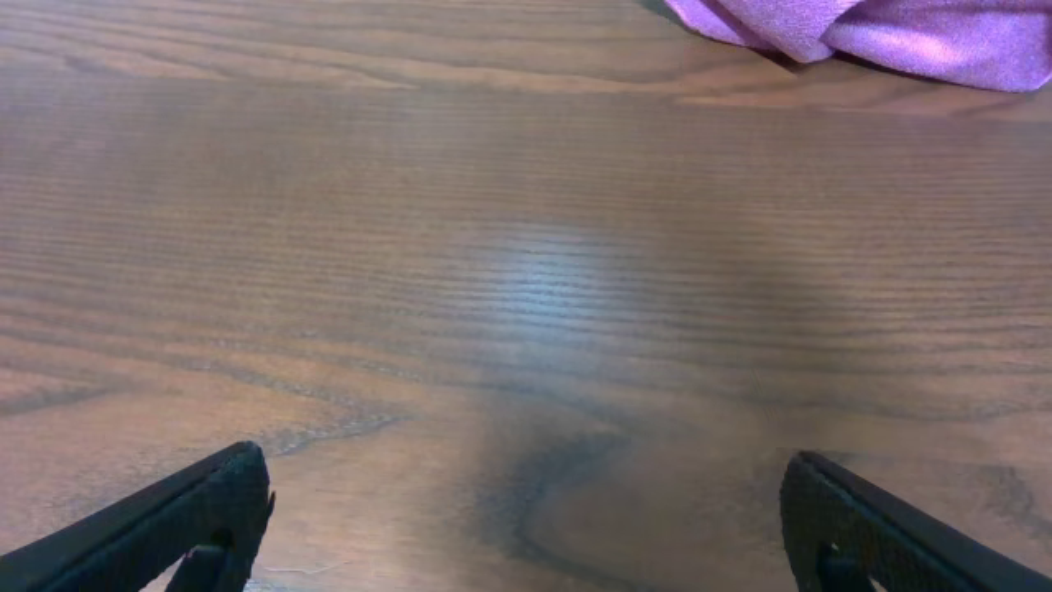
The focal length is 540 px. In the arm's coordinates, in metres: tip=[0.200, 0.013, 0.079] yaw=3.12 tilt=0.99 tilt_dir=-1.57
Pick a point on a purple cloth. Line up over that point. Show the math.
Purple cloth: pixel (965, 41)
Where the gripper would land: (528, 552)
Error right in the image ≈ 0.215 m
Error up in the image ≈ 0.226 m
Image right, in the arm's axes = (cos(yaw), sin(yaw)) = (cos(3.12), sin(3.12)) = (-1.000, 0.022)
Image up, in the arm's axes = (-sin(yaw), cos(yaw)) = (-0.022, -1.000)
Move = error right × image right + error up × image up = 0.215 × (-1.000, 0.022) + 0.226 × (-0.022, -1.000) = (-0.220, -0.221) m
New position = tip + move = (0.200, 0.013) + (-0.220, -0.221) = (-0.020, -0.208) m
Distance to move = √((-0.220)² + (-0.221)²) = 0.312 m
Lined up already (within 0.02 m)? 0.312 ≥ 0.02, so no
